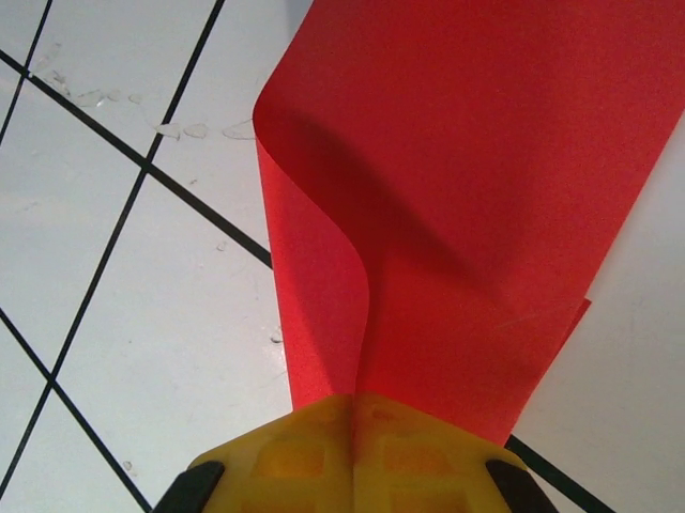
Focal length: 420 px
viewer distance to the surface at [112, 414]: 15.7 cm.
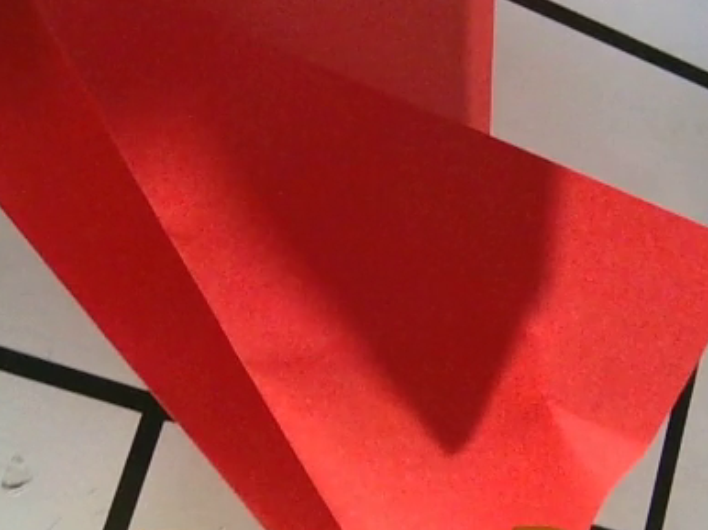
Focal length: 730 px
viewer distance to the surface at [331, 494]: 12.7 cm.
